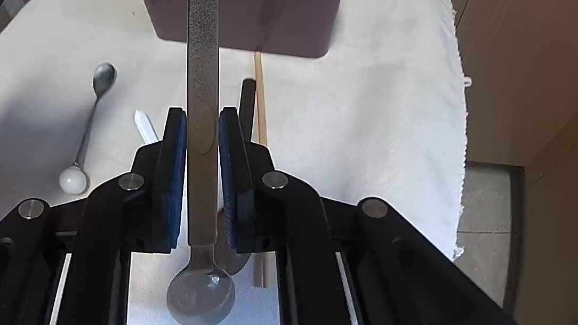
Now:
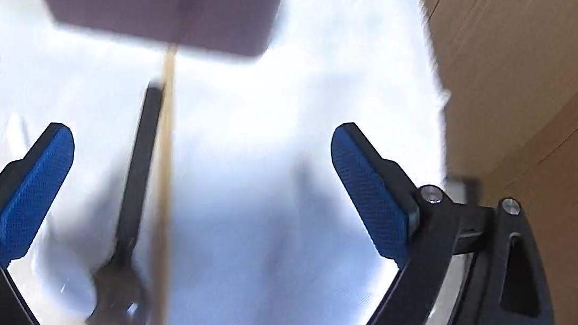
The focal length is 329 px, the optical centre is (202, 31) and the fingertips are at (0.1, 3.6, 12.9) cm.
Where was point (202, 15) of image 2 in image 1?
[277, 27]
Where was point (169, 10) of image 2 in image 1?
[252, 25]
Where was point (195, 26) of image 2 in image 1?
[272, 36]
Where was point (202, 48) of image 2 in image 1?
[279, 54]
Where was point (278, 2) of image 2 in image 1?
[335, 14]
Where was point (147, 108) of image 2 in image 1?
[245, 94]
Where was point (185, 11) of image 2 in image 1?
[263, 25]
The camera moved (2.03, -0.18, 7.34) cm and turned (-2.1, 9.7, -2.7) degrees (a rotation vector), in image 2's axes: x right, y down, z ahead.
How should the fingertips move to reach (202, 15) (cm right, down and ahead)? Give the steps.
Match in image 1: (277, 27)
Lens distortion: too large to triangulate
Estimated depth ≈ 20.6 cm
Right of the camera = (x − centre x) × depth / focal length = (202 − 202) × 20.6 / 329 = 0.0 cm
Down from the camera = (y − centre y) × depth / focal length = (15 − 31) × 20.6 / 329 = -1.0 cm
Offset = (right, down, depth) − fingertips = (0.0, -1.0, 20.6) − (0.1, 3.6, 12.9) = (-0.1, -4.6, 7.7) cm
Between the fingers? no
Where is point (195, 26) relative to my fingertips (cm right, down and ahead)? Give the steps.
Match in image 1: (272, 36)
Lens distortion: too large to triangulate
Estimated depth ≈ 21.5 cm
Right of the camera = (x − centre x) × depth / focal length = (195 − 202) × 21.5 / 329 = -0.5 cm
Down from the camera = (y − centre y) × depth / focal length = (26 − 31) × 21.5 / 329 = -0.3 cm
Offset = (right, down, depth) − fingertips = (-0.5, -0.3, 21.5) − (0.1, 3.6, 12.9) = (-0.6, -3.9, 8.6) cm
Between the fingers? no
